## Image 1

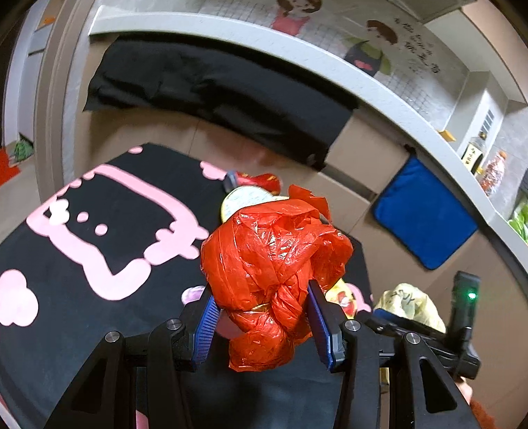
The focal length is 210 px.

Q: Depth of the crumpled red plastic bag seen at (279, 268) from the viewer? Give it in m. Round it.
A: That's 0.10 m.
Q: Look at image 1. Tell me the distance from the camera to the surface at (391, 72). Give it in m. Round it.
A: 0.70 m, roughly.
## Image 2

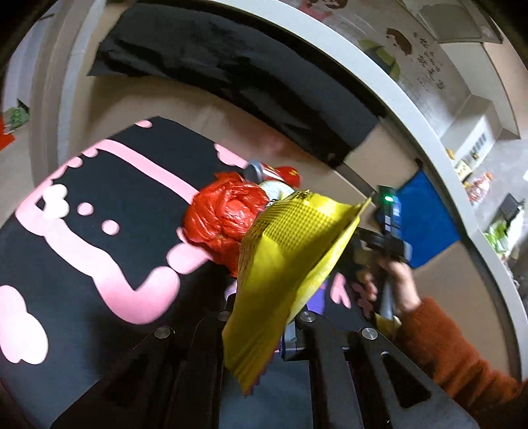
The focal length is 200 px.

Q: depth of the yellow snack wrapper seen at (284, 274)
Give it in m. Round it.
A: The camera is 0.07 m from the yellow snack wrapper seen at (284, 274).
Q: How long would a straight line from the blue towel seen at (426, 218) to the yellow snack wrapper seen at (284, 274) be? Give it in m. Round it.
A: Best guess: 0.58 m.
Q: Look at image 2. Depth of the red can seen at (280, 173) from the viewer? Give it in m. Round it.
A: I'd estimate 0.35 m.
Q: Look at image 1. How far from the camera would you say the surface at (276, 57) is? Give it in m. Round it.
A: 0.34 m from the camera.
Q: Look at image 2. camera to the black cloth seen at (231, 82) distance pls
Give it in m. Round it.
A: That's 0.31 m.
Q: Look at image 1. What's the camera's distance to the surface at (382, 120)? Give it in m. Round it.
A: I'd say 0.37 m.
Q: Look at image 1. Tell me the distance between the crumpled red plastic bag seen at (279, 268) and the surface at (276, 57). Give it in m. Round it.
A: Roughly 0.41 m in a straight line.
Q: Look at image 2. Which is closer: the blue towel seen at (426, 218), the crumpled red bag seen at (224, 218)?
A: Going with the crumpled red bag.
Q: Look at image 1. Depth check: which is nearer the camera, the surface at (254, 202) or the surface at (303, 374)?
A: The surface at (303, 374) is nearer.
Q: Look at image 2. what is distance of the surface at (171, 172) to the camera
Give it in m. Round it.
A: Approximately 0.28 m.
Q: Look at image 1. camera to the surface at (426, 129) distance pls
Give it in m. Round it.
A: The depth is 0.33 m.
